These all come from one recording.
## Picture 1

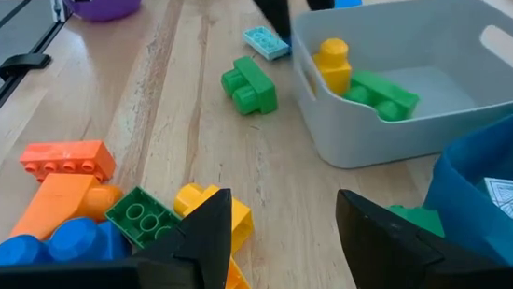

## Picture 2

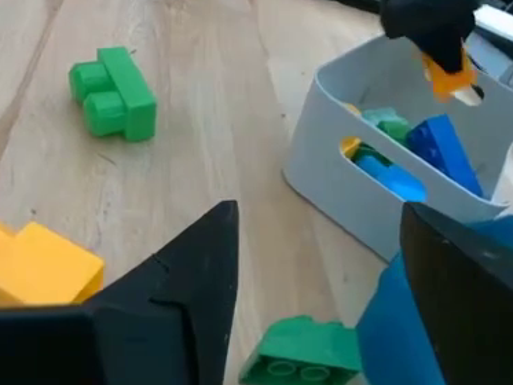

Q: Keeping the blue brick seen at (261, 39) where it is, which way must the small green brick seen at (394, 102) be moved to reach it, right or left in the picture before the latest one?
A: left
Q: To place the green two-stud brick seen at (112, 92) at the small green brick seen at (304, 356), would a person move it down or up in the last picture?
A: down
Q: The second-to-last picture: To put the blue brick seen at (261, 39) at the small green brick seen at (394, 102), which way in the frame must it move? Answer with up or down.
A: down
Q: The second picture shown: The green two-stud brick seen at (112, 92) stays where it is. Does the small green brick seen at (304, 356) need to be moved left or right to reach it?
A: left
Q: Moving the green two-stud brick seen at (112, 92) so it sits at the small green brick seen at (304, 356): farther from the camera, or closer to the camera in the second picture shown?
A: closer
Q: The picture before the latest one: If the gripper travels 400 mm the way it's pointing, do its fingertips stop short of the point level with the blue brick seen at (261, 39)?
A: no
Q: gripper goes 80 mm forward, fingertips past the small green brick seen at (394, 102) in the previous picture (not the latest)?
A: no
